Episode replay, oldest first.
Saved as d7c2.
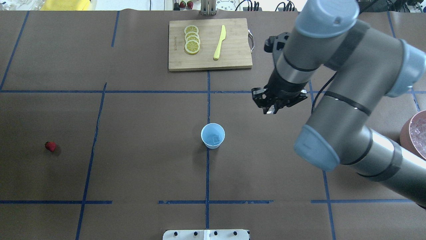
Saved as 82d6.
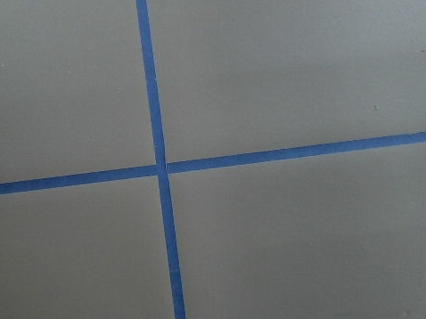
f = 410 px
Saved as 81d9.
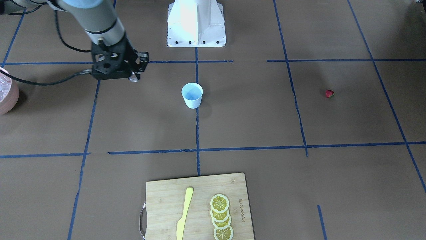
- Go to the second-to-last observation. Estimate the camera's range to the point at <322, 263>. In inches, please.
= 14.9
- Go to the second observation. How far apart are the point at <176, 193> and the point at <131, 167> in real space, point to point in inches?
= 1.8
